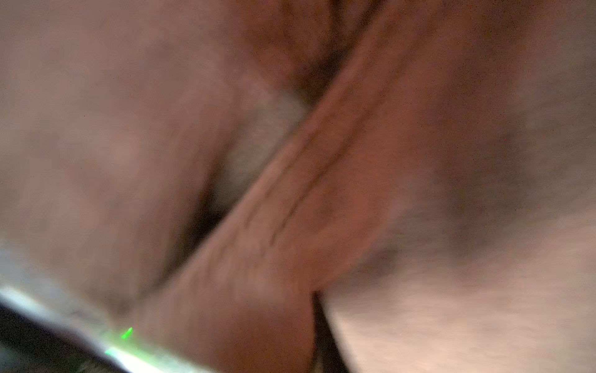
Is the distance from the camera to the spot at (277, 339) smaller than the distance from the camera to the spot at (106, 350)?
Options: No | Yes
Yes
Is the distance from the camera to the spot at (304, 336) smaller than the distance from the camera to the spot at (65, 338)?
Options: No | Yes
Yes
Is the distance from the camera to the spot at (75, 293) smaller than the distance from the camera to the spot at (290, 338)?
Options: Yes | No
No
